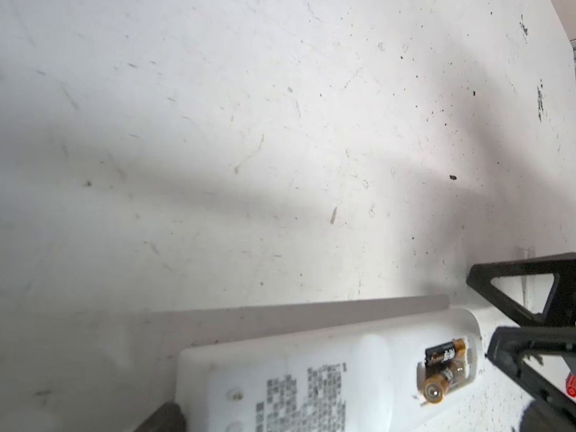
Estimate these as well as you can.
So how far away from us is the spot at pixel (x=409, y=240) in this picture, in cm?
19.7
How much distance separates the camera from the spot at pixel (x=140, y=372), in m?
0.112
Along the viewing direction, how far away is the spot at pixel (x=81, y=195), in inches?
4.2
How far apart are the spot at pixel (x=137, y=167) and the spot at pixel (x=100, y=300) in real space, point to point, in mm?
36
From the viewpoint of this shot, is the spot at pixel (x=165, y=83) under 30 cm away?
yes
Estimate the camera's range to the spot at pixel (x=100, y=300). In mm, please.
107
